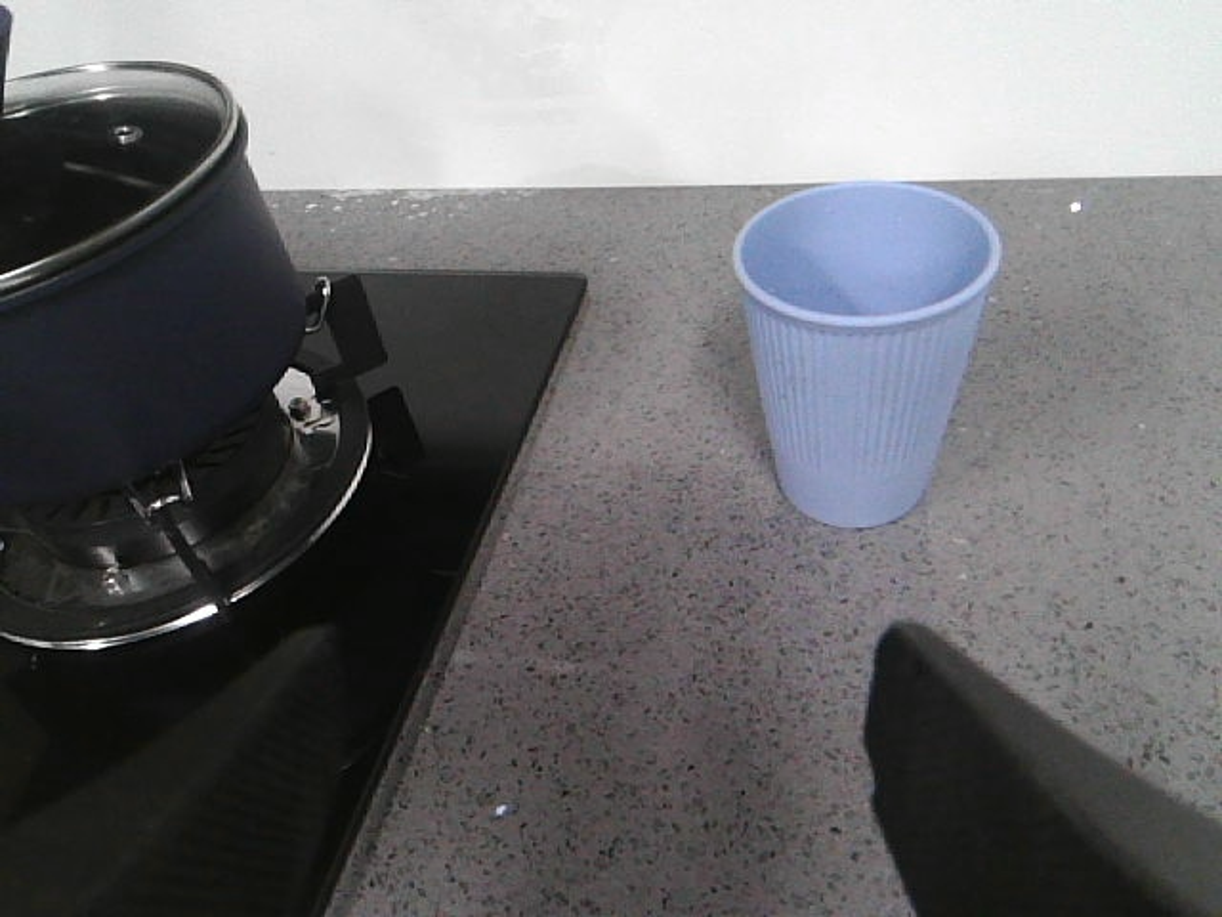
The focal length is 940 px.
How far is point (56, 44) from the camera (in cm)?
57.8
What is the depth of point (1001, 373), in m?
0.408
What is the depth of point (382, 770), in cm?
30.4
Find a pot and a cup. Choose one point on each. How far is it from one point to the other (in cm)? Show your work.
Pot: at (155, 306), depth ≈ 29.8 cm
Cup: at (863, 276), depth ≈ 34.1 cm
Gap in the image plane ≈ 23.6 cm
Depth gap = 34.1 − 29.8 = 4.3 cm
Total distance = √(gap in the image plane² + depth gap²) = √(23.6² + 4.3²) = 24.0 cm
